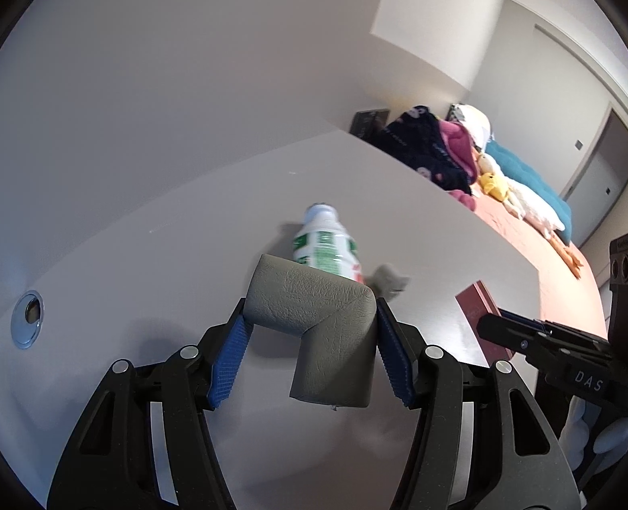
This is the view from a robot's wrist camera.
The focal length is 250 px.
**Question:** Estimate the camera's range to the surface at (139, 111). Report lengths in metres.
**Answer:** 0.159 m.

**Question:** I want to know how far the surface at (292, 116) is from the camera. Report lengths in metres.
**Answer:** 0.339 m.

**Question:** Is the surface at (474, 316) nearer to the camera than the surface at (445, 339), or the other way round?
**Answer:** The surface at (474, 316).

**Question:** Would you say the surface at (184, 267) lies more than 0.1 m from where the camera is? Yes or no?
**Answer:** Yes.

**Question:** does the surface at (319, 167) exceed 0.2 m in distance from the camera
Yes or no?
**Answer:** Yes.

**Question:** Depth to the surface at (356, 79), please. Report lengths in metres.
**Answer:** 0.383 m.

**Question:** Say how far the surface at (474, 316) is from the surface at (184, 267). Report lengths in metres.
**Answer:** 0.241 m.

